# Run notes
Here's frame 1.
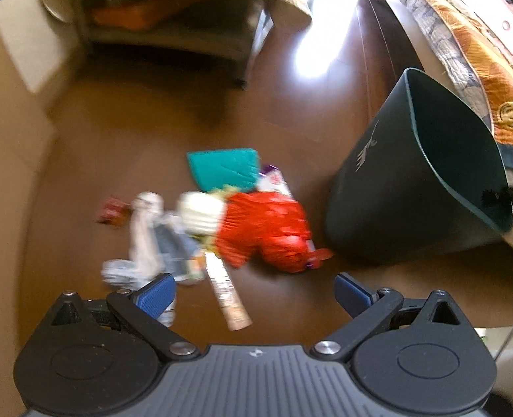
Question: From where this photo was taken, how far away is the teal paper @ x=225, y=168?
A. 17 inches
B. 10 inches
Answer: A.

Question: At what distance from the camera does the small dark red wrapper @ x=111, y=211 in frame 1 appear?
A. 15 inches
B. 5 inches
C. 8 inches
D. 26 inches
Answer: A.

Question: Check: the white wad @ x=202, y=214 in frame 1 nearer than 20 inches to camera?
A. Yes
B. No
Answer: A.

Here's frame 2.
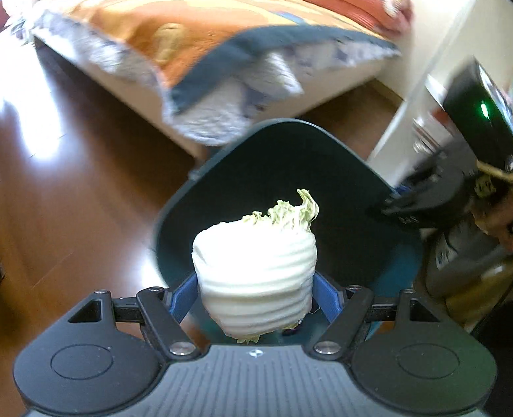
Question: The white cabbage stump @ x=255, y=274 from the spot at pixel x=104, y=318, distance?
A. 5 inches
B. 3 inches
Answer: B.

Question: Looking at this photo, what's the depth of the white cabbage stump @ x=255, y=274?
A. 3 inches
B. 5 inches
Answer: B.

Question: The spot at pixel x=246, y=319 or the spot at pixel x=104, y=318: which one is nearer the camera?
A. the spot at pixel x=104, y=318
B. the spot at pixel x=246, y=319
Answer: A.

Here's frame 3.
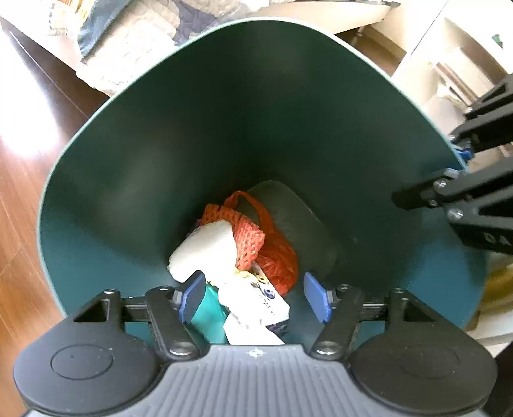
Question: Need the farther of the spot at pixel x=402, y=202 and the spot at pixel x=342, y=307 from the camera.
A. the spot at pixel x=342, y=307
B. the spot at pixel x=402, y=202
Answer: B.

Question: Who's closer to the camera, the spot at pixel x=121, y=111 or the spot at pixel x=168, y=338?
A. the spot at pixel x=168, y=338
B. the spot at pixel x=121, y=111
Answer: A.

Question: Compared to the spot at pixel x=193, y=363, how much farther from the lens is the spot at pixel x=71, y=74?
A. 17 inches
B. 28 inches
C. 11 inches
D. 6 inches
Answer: A.

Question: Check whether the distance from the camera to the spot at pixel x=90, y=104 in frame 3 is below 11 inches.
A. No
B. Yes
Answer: A.

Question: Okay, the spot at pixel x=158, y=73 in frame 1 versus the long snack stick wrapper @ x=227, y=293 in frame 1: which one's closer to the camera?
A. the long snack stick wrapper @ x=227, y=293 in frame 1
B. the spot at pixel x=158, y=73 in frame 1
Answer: A.

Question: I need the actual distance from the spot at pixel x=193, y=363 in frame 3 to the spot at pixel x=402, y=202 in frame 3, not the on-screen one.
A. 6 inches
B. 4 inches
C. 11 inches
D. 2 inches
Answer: A.

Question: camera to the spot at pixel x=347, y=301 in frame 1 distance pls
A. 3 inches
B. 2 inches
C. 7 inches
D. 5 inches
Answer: D.

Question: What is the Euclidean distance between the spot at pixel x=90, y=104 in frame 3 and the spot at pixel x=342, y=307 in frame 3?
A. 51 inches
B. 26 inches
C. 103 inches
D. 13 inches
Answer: B.

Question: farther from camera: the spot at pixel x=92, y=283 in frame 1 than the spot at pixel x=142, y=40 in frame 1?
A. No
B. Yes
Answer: A.

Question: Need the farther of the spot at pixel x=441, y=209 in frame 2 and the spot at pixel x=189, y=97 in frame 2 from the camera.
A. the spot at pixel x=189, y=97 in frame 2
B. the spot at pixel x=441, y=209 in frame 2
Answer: A.

